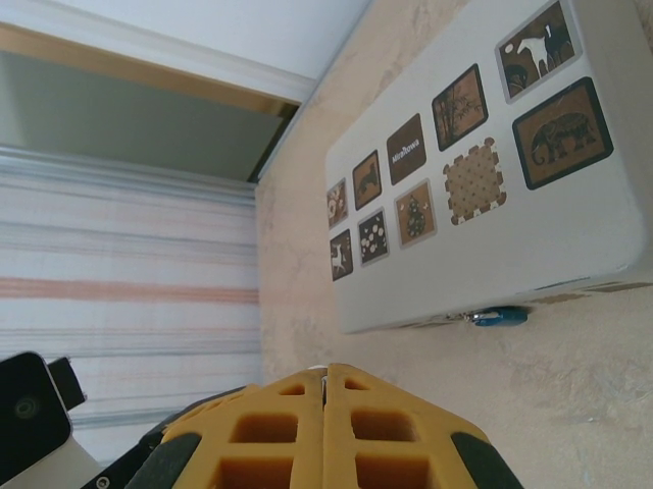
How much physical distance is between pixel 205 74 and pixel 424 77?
0.564 meters

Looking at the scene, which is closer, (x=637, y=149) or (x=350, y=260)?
(x=637, y=149)

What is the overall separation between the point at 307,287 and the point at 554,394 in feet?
1.290

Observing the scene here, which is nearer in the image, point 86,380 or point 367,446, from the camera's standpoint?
point 367,446

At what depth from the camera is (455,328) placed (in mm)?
338

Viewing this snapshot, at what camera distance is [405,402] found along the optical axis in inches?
2.92

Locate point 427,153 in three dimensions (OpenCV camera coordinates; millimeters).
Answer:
(67, -58, 261)

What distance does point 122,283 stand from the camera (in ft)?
2.521

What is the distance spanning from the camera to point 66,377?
0.596ft

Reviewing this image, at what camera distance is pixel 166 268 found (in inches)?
32.12

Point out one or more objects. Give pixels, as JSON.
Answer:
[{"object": "thin silvery shackle", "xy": [484, 317]}]

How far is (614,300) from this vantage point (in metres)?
0.231

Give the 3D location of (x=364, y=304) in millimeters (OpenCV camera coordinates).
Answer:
(32, 48, 312)

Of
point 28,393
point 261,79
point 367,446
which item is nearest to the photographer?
point 367,446

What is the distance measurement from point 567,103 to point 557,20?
4.2cm

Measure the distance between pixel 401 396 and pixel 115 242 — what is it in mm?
831

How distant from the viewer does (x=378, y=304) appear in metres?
0.297

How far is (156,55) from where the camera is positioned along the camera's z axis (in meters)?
0.669
